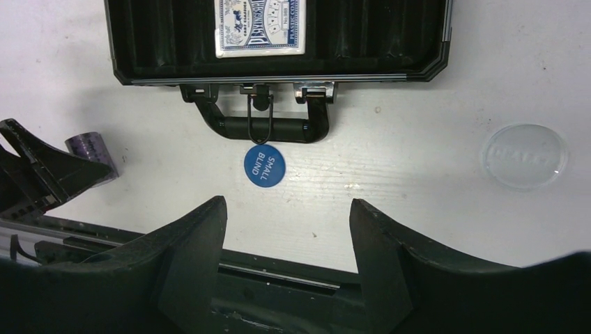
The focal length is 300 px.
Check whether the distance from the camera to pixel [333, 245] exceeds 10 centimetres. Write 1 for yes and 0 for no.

1

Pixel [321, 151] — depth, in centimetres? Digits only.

31

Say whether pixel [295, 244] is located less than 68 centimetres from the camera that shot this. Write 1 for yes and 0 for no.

1

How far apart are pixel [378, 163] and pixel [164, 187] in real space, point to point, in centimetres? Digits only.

27

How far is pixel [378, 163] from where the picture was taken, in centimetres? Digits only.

29

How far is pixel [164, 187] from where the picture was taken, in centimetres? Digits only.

40

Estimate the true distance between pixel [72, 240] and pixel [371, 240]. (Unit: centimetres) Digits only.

56

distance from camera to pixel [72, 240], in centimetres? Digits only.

49

